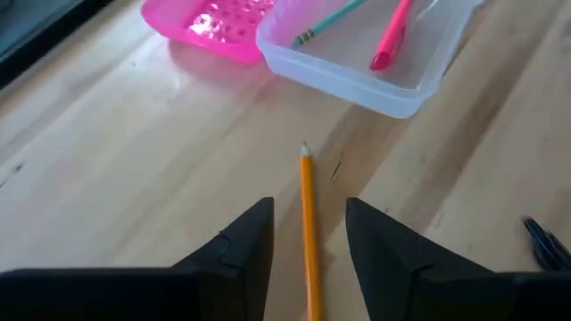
If the pink-red pen located at [392, 36] slid sideways at a constant speed, which way, left or right, would get it out of the photo sooner? Right
Seen through the back of a slide of this image, which side holds the pink-red pen located at [392, 36], right or left? Left
